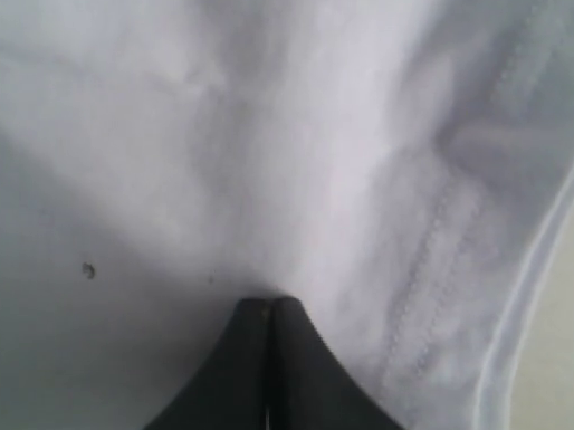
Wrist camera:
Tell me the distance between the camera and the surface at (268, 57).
10.5cm
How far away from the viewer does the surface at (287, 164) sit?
11.1cm
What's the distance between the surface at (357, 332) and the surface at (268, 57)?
6.2cm
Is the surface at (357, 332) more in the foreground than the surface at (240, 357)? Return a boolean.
false
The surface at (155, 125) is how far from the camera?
10.4cm
